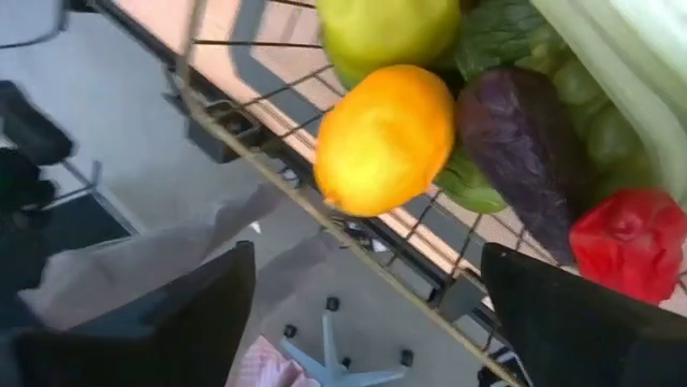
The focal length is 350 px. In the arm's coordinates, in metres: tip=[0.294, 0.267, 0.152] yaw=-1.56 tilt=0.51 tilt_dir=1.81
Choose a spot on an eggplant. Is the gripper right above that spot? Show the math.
Eggplant: pixel (520, 151)
Spot straight below the gripper: (420, 197)
Error right in the image: about 0.033 m
Error up in the image: about 0.022 m
Image right, in the arm's axes = (cos(yaw), sin(yaw)) = (cos(-1.56), sin(-1.56)) = (0.011, -1.000)
Image up, in the arm's axes = (-sin(yaw), cos(yaw)) = (1.000, 0.011)
Move = error right * image right + error up * image up = 0.033 * (0.011, -1.000) + 0.022 * (1.000, 0.011) = (0.022, -0.033) m
Target = tip + move = (0.294, 0.267) + (0.022, -0.033) = (0.316, 0.234) m
Distance to move = sqrt(0.022^2 + (-0.033)^2) = 0.040 m
Lined up (within 0.02 m)? 0.040 >= 0.02, so no
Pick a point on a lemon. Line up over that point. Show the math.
Lemon: pixel (383, 140)
Spot straight below the gripper: (420, 197)
Error right in the image: about -0.016 m
Error up in the image: about 0.023 m
Image right, in the arm's axes = (cos(yaw), sin(yaw)) = (cos(-1.56), sin(-1.56)) = (0.011, -1.000)
Image up, in the arm's axes = (-sin(yaw), cos(yaw)) = (1.000, 0.011)
Move = error right * image right + error up * image up = -0.016 * (0.011, -1.000) + 0.023 * (1.000, 0.011) = (0.023, 0.016) m
Target = tip + move = (0.294, 0.267) + (0.023, 0.016) = (0.317, 0.283) m
Distance to move = sqrt(0.023^2 + 0.016^2) = 0.028 m
Already lined up (within 0.02 m)? 0.028 >= 0.02, so no
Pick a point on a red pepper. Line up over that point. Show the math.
Red pepper: pixel (630, 242)
Spot straight below the gripper: (420, 197)
Error right in the image: about 0.071 m
Error up in the image: about 0.002 m
Image right, in the arm's axes = (cos(yaw), sin(yaw)) = (cos(-1.56), sin(-1.56)) = (0.011, -1.000)
Image up, in the arm's axes = (-sin(yaw), cos(yaw)) = (1.000, 0.011)
Move = error right * image right + error up * image up = 0.071 * (0.011, -1.000) + 0.002 * (1.000, 0.011) = (0.003, -0.071) m
Target = tip + move = (0.294, 0.267) + (0.003, -0.071) = (0.297, 0.196) m
Distance to move = sqrt(0.003^2 + (-0.071)^2) = 0.071 m
Already lined up (within 0.02 m)? 0.071 >= 0.02, so no
